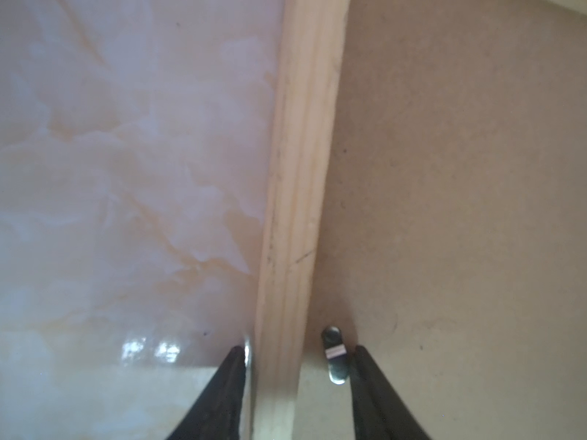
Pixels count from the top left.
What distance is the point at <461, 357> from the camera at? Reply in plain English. The z-distance from the camera to the point at <461, 357> is 110 mm.
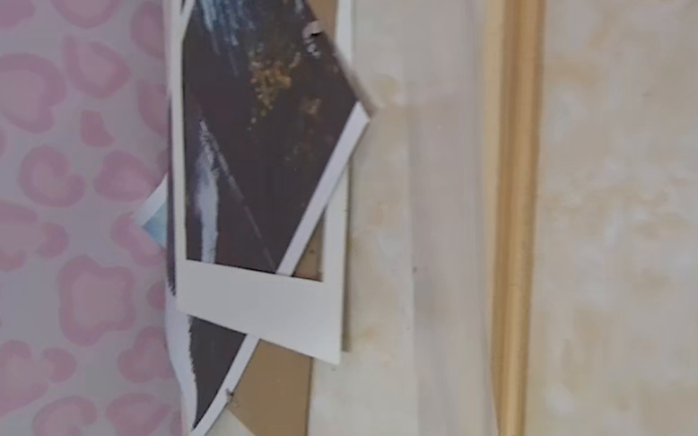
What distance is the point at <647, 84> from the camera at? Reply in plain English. The z-distance from the camera to the point at <647, 84> is 227 mm.
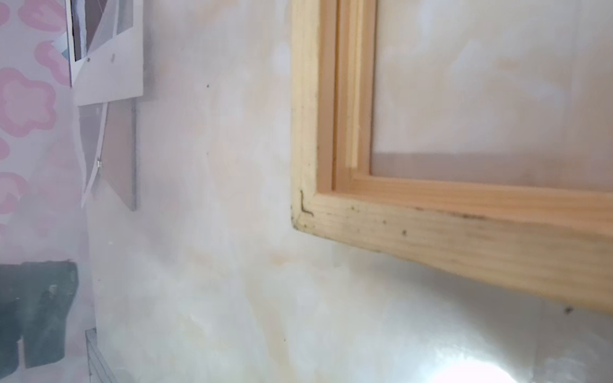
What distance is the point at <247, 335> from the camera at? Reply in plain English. The z-distance from the camera to the point at <247, 335> is 200 mm.
